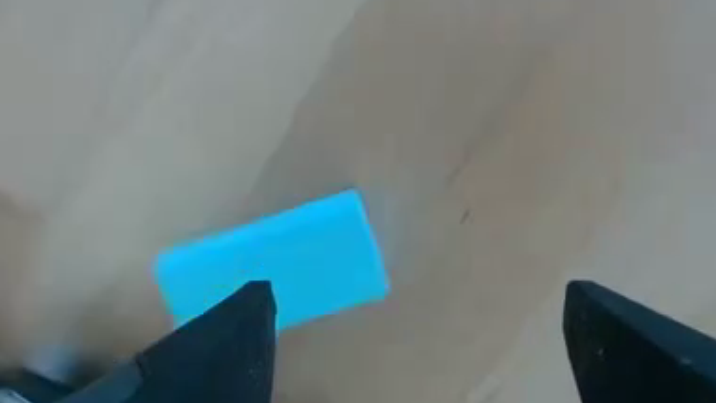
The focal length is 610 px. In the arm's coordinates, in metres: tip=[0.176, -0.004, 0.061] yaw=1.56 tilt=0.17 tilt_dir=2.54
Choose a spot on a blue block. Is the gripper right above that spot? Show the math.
Blue block: at (274, 260)
Where the gripper would land: (373, 225)
Offset right in the image ~ -0.028 m
Offset up in the image ~ -0.009 m
Image right, in the arm's axes = (cos(yaw), sin(yaw)) = (cos(1.56), sin(1.56)) = (0.011, 1.000)
Image up, in the arm's axes = (-sin(yaw), cos(yaw)) = (-1.000, 0.011)
Move = offset right * image right + offset up * image up = -0.028 * (0.011, 1.000) + (-0.009) * (-1.000, 0.011) = (0.009, -0.028) m
Target = tip + move = (0.176, -0.004) + (0.009, -0.028) = (0.185, -0.032) m
Length of the move = sqrt(0.009**2 + (-0.028)**2) = 0.029 m
Lined up (within 0.02 m)? 0.029 >= 0.02, so no
